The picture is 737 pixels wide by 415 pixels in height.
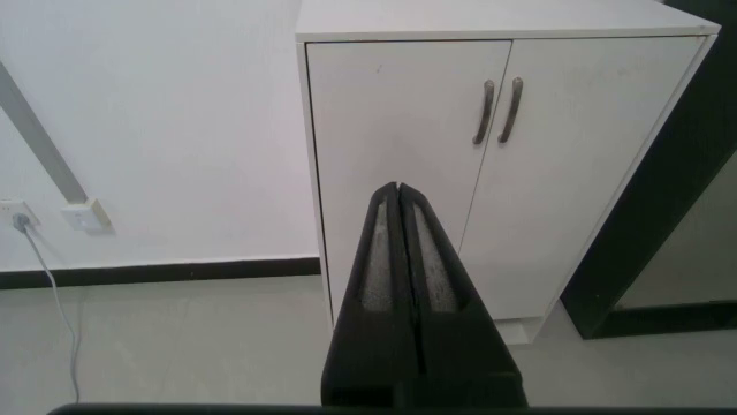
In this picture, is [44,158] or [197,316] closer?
[44,158]

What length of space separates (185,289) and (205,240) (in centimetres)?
17.5

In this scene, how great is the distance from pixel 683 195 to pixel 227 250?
98.8 cm

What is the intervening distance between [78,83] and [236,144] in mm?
286

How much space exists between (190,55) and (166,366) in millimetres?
698

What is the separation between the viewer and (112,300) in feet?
3.303

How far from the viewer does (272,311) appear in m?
0.992

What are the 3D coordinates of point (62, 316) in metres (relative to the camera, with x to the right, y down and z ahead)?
(-0.789, 0.270, 0.975)

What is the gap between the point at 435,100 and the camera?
18.12 inches

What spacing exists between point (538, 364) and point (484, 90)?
740mm

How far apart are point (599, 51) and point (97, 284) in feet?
4.064

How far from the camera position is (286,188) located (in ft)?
2.873

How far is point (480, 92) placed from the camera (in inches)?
18.12

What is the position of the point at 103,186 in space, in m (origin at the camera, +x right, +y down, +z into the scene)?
(-0.582, -0.058, 0.830)

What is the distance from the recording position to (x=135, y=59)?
0.658 meters

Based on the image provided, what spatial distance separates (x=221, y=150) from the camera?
2.598 feet

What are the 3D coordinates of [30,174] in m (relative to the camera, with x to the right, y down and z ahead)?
(-0.715, -0.080, 0.800)

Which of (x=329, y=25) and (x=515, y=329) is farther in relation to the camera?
(x=515, y=329)

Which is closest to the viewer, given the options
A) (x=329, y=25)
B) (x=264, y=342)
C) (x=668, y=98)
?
(x=329, y=25)

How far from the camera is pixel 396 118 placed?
470 millimetres

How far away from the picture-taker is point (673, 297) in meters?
0.860

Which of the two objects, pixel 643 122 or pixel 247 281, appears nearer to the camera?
pixel 643 122

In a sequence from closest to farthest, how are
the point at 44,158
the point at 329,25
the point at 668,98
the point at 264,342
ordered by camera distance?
the point at 329,25 < the point at 668,98 < the point at 44,158 < the point at 264,342
